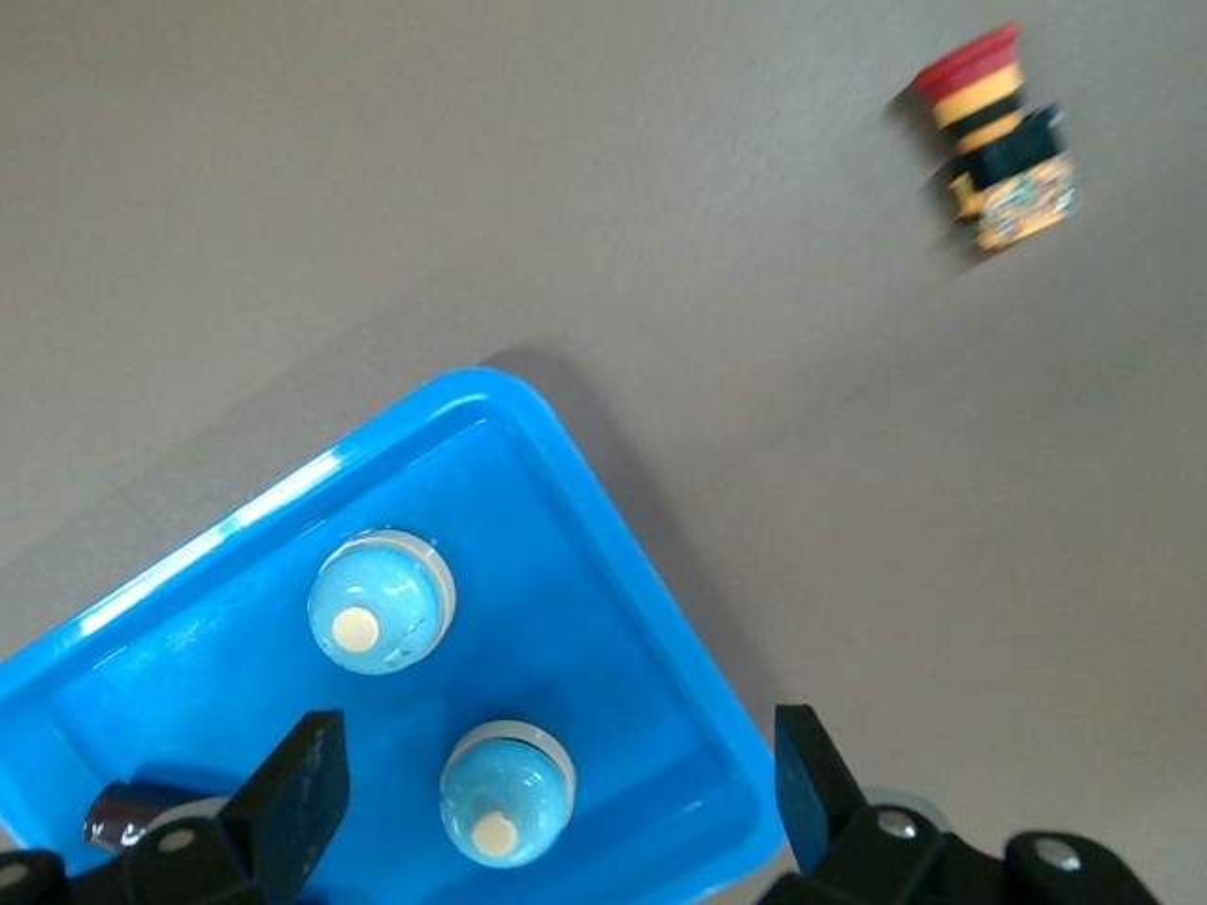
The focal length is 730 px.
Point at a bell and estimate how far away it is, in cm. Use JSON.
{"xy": [504, 794], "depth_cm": 32.0}
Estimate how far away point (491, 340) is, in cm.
33.0
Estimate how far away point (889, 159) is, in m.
0.311
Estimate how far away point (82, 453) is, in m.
0.346
